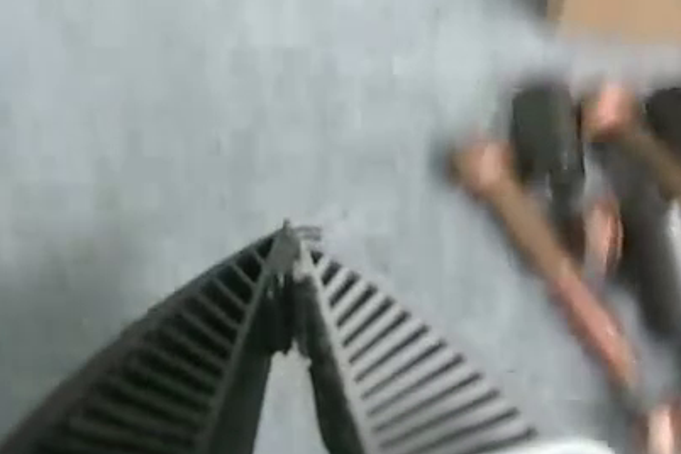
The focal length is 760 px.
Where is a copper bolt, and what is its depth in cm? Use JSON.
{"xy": [481, 163], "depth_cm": 21.3}
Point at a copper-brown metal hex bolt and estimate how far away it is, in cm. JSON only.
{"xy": [678, 441], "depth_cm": 18.4}
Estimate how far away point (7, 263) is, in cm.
21.1
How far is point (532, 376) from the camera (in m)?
0.191
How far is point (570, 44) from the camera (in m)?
0.243
